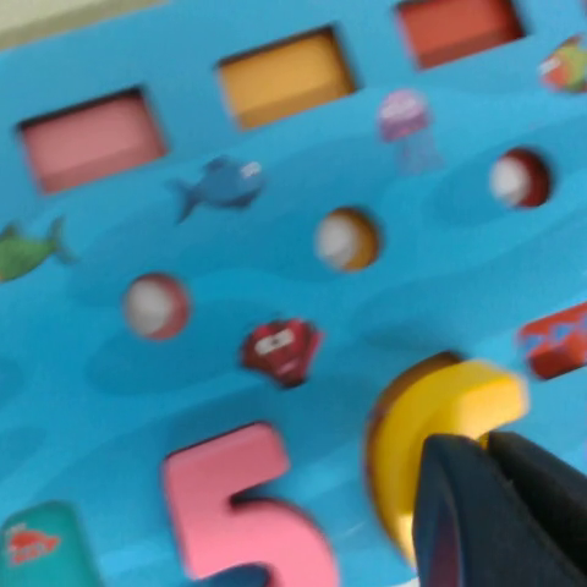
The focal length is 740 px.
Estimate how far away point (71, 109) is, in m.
0.136
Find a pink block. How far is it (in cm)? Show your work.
Location: (221, 535)
Opposite edges: (180, 547), (291, 506)
Size in pixels = √((291 − 180)² + (547 − 506)²) = 118 px
True size ≈ 2.2 cm
Distance = focal length × true size / size in pixels = 740 × 2.2 / 118 = 13.8 cm
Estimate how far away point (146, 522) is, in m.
0.136
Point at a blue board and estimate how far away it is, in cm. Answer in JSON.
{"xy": [82, 412], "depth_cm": 13.4}
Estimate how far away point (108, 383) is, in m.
0.135
